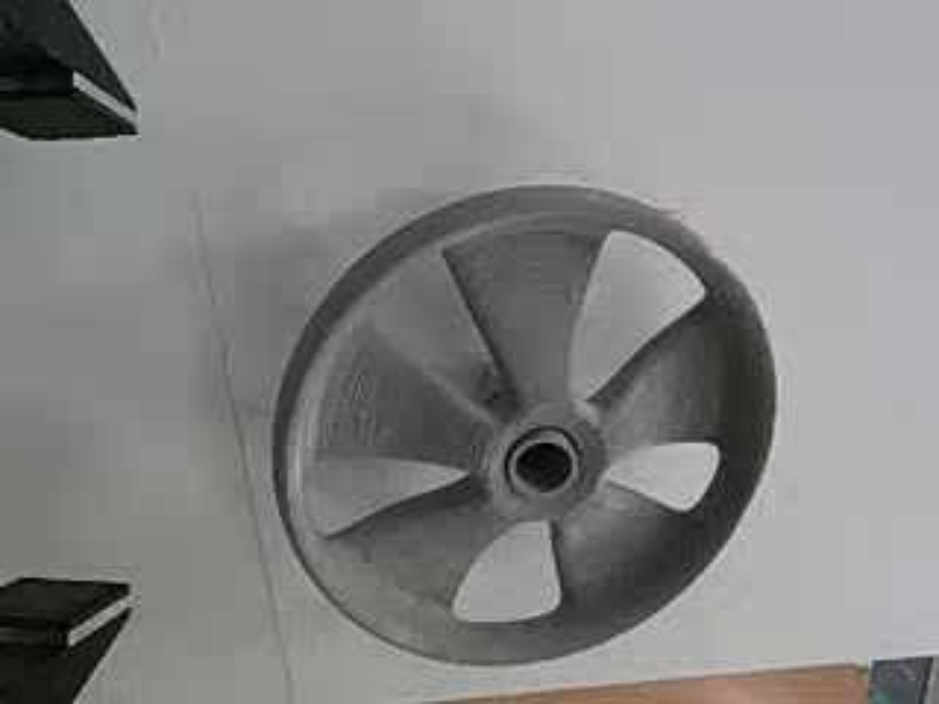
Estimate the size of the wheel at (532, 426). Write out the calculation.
Actual span ≈ 27.1 cm
Opposite edges: (274, 426), (773, 426)
Span in the image = 773 - 274 = 499 px
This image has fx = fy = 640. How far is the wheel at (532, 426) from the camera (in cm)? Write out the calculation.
Distance = focal length · actual span / span in the image = 640 · 27.1 / 499 = 34.8 cm
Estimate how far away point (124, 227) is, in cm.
39.9
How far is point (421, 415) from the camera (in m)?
0.344
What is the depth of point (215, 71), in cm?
36.9
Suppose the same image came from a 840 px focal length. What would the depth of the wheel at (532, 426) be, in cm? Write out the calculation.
Distance = focal length · actual span / span in the image = 840 · 27.1 / 499 = 45.6 cm
